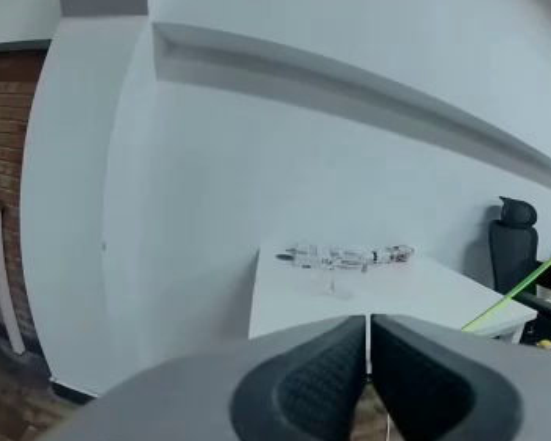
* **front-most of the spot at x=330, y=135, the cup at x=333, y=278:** cup at x=333, y=278
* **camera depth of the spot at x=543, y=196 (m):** 1.01
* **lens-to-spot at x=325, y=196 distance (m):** 0.94
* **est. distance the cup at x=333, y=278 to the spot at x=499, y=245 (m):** 0.93
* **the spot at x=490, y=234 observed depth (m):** 0.84
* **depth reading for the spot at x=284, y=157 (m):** 0.91
